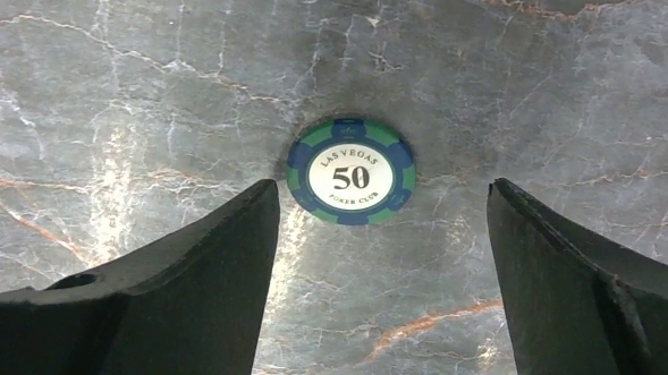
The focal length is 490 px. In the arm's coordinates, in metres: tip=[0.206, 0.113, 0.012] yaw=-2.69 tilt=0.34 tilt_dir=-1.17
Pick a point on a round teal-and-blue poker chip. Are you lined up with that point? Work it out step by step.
Round teal-and-blue poker chip: at (352, 170)
Where the gripper would land: (382, 180)
Error right in the image ≈ -0.009 m
Error up in the image ≈ 0.003 m
Image right, in the arm's axes = (cos(yaw), sin(yaw)) = (cos(-2.69), sin(-2.69)) = (-0.900, -0.436)
Image up, in the arm's axes = (-sin(yaw), cos(yaw)) = (0.436, -0.900)
Move = error right × image right + error up × image up = -0.009 × (-0.900, -0.436) + 0.003 × (0.436, -0.900) = (0.009, 0.001) m
Target = tip + move = (0.206, 0.113) + (0.009, 0.001) = (0.215, 0.114) m
Distance to move = √(0.009² + 0.001²) = 0.009 m
Lined up (within 0.02 m)? 0.009 < 0.02, so yes
